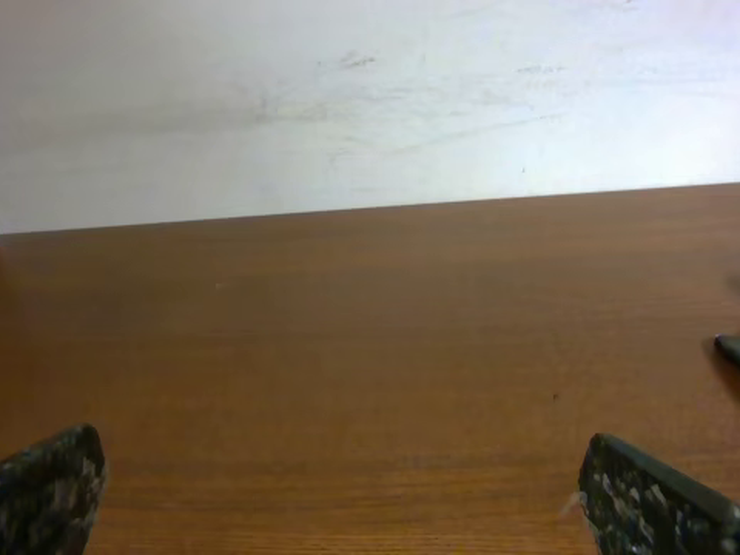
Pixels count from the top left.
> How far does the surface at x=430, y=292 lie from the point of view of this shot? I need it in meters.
0.452 m.
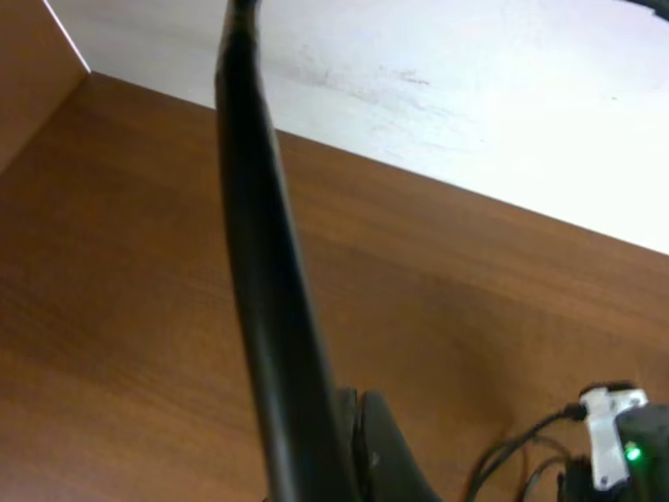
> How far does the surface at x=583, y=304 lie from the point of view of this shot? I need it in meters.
0.596 m.
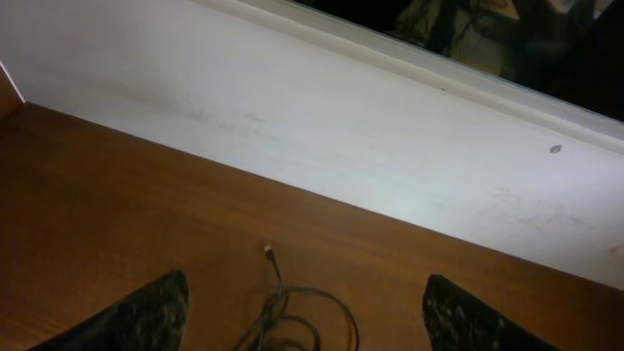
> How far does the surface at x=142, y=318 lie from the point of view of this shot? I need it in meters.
0.067 m.
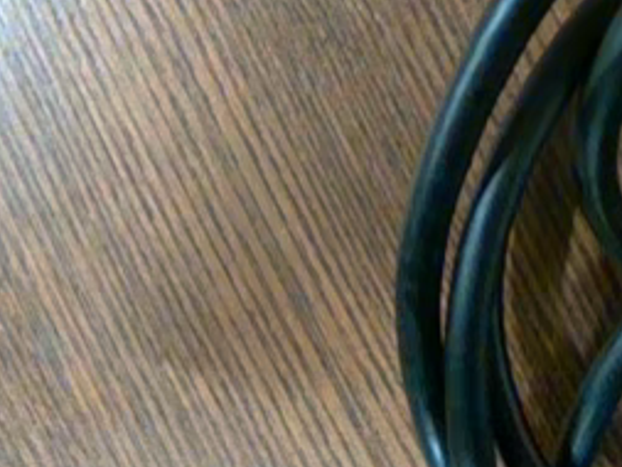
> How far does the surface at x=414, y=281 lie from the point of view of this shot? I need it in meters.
0.105 m.
